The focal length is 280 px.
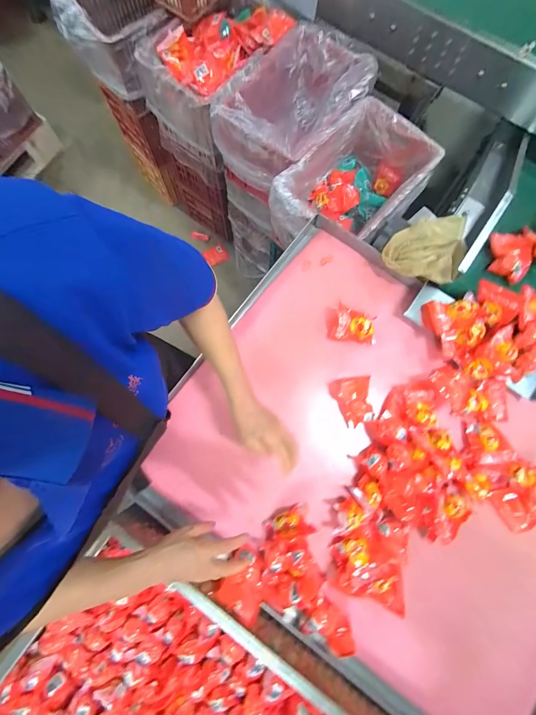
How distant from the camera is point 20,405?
0.144m

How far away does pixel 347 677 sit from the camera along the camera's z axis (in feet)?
1.883

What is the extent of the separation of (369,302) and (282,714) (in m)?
0.878

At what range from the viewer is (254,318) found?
70.2cm

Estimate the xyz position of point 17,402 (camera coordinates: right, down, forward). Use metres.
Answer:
(-0.126, 0.023, 0.144)

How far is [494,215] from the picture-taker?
0.650 meters

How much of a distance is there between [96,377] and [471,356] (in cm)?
75.5

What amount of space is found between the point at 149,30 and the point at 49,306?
1321 millimetres

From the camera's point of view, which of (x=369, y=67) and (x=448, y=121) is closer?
(x=369, y=67)

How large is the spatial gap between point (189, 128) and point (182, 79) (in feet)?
0.427

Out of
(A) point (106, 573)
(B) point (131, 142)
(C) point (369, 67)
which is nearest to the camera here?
(A) point (106, 573)

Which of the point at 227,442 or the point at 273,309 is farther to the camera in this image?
the point at 273,309

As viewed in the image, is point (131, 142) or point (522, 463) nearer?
point (522, 463)

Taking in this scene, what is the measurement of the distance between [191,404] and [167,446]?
10.4 centimetres

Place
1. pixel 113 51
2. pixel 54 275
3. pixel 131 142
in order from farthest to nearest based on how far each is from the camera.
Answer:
pixel 131 142 → pixel 113 51 → pixel 54 275

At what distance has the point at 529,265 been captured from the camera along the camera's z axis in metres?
0.669

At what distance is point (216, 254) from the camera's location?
5.388 ft

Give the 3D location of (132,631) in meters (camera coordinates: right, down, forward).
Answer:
(-0.271, 0.546, 0.568)

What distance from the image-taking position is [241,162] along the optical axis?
0.948 meters

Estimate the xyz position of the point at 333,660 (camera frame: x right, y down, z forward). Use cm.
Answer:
(13.4, 62.2, 58.5)

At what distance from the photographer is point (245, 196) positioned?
1.135 meters

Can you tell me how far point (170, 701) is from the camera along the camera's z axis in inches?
21.26

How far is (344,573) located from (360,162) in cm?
126.6
